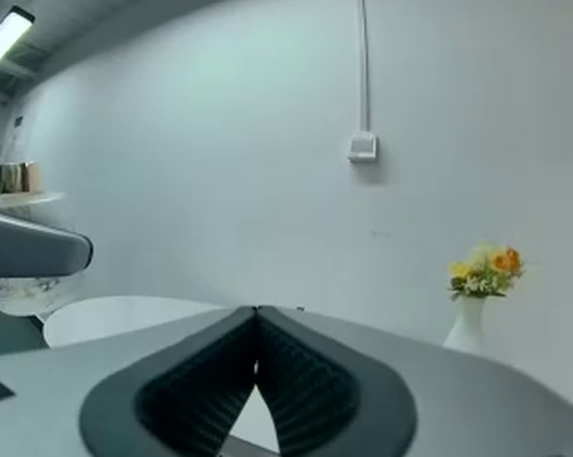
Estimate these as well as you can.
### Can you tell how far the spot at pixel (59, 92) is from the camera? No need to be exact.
I'd estimate 60 in.

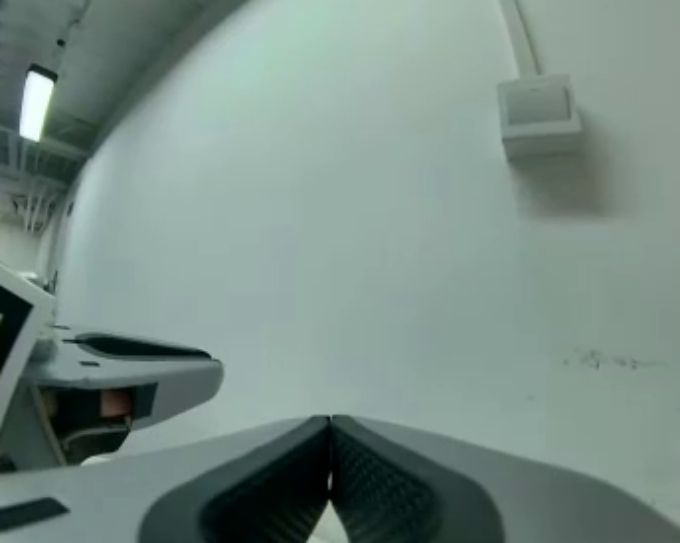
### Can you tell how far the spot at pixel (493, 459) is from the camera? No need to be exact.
I'd estimate 3 in.

